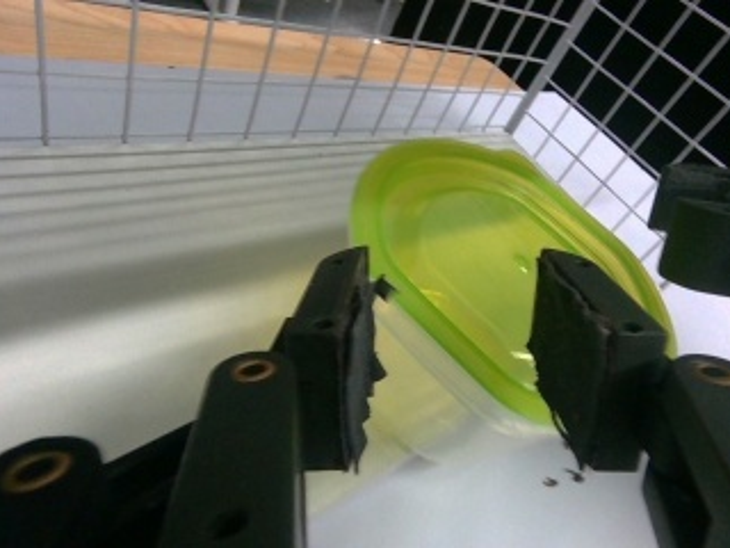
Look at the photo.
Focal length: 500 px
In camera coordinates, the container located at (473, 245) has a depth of 15.7 cm.
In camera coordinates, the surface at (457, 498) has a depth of 16.9 cm.
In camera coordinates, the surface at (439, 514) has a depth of 16.3 cm.
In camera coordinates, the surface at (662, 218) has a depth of 16.7 cm.
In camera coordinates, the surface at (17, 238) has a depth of 15.4 cm.
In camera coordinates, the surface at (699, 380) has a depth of 6.0 cm.
